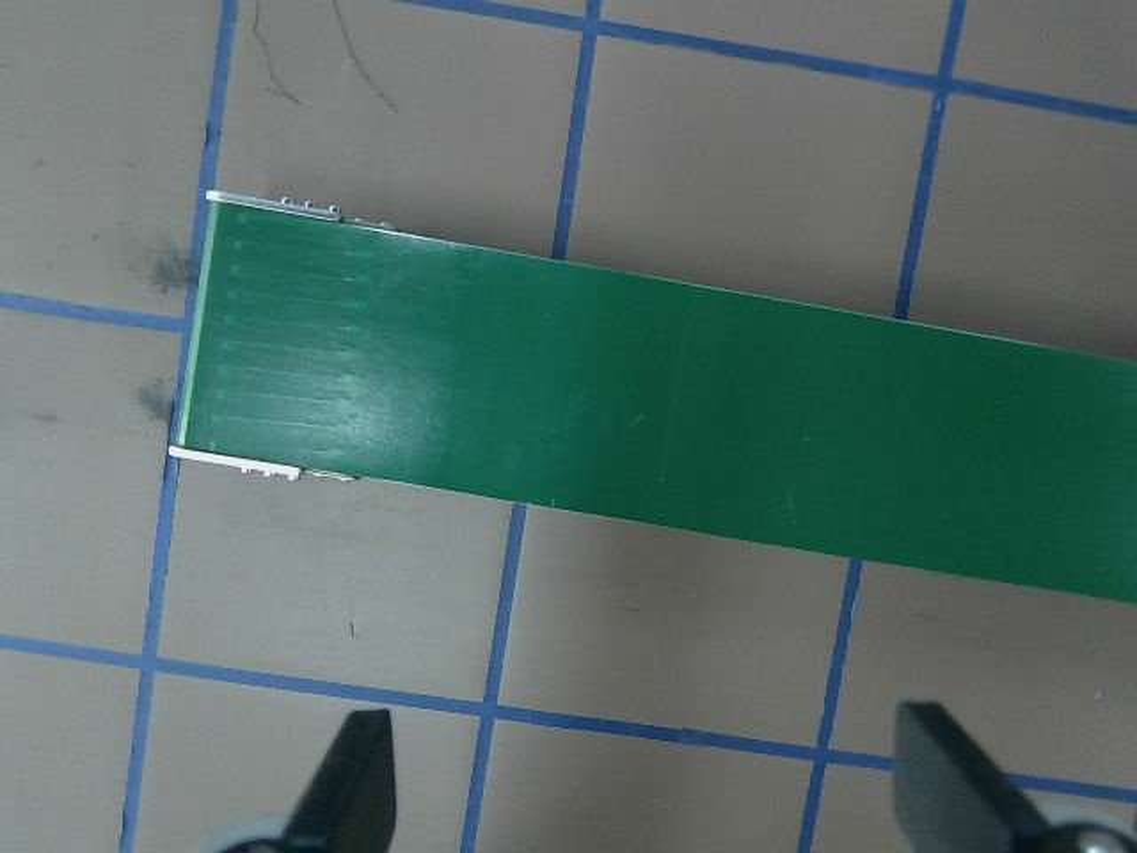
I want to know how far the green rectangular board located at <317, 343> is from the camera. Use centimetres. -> Approx. 49.9 centimetres
